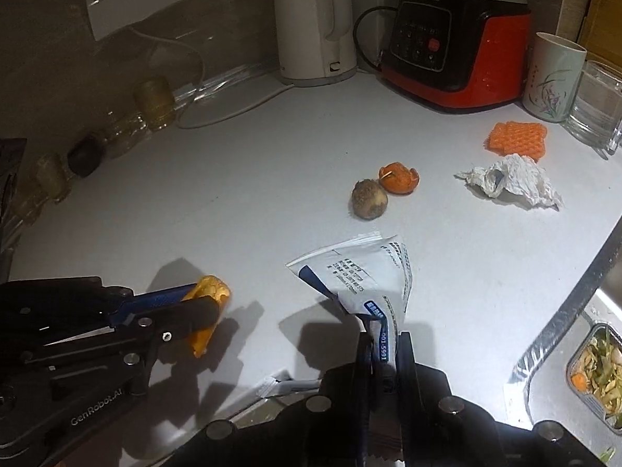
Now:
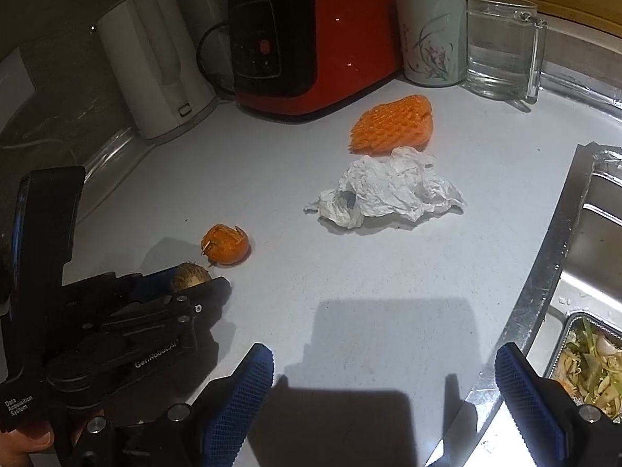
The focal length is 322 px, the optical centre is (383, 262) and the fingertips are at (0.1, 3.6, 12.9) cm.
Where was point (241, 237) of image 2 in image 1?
[414, 177]
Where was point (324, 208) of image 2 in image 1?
[477, 178]
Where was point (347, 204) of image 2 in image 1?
[495, 180]
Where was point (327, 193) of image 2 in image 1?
[479, 169]
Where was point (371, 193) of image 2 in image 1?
[515, 178]
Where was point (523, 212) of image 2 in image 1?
[593, 226]
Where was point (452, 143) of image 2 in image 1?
[553, 163]
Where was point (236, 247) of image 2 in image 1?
[410, 182]
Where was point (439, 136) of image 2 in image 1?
[546, 156]
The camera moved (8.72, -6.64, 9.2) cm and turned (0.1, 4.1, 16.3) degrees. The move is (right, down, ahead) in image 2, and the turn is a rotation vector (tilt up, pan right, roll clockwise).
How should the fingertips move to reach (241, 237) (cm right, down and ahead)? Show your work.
In image 1: (414, 177)
Lens distortion: too large to triangulate
Depth ≈ 21.5 cm
Right of the camera ≈ -10.3 cm
Down from the camera ≈ -1.8 cm
From the fingertips = (right, down, depth) − fingertips = (-10.3, -1.8, 21.5) − (0.1, 3.6, 12.9) = (-10.4, -5.4, 8.6) cm
Would the fingertips close on that exact spot? no
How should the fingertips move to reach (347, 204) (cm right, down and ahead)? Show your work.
In image 1: (495, 180)
Lens distortion: too large to triangulate
Depth ≈ 21.5 cm
Right of the camera ≈ -2.5 cm
Down from the camera ≈ -4.0 cm
From the fingertips = (right, down, depth) − fingertips = (-2.5, -4.0, 21.5) − (0.1, 3.6, 12.9) = (-2.6, -7.6, 8.6) cm
Would the fingertips close on that exact spot? no
